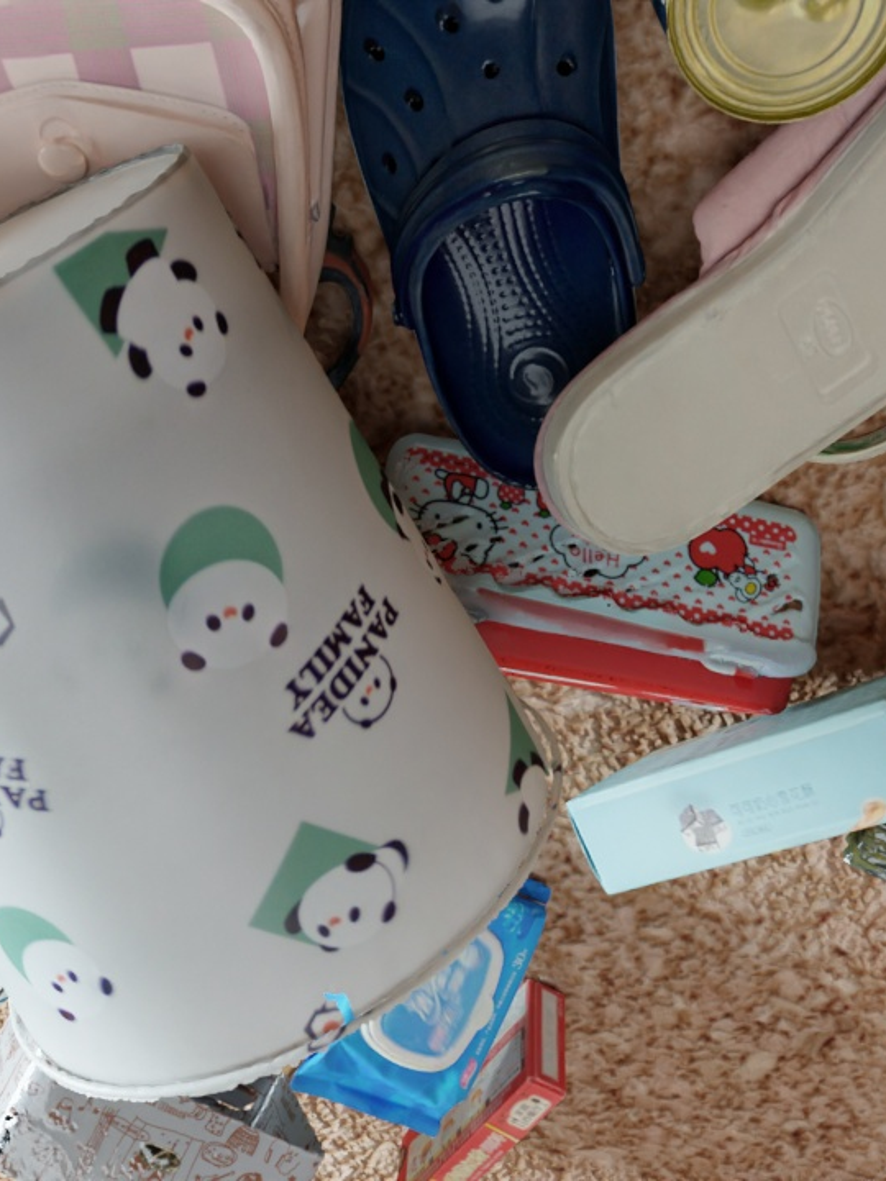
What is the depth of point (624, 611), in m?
0.63
